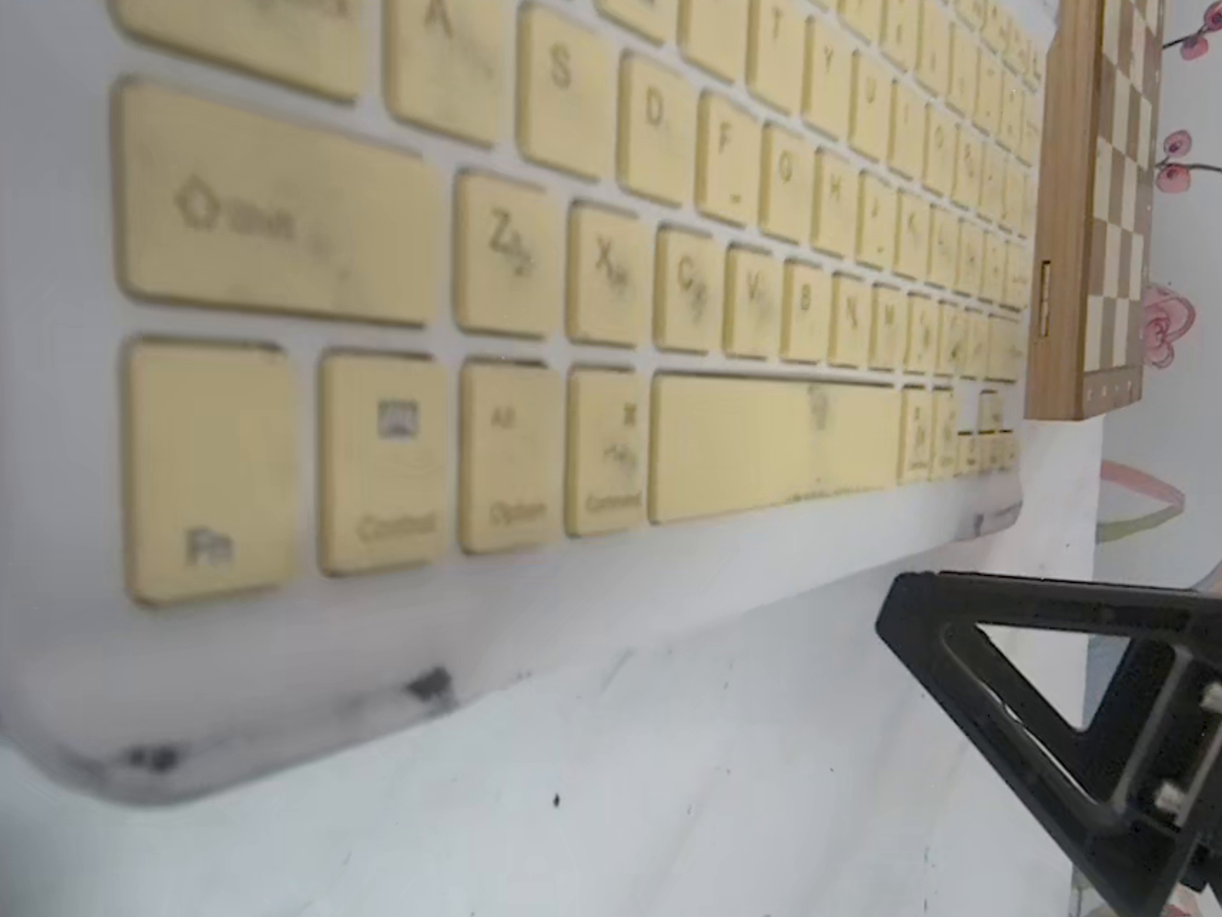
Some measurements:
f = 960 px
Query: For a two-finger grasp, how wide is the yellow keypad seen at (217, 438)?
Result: 13 mm
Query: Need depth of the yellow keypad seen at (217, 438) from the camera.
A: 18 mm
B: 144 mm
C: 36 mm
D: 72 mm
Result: D
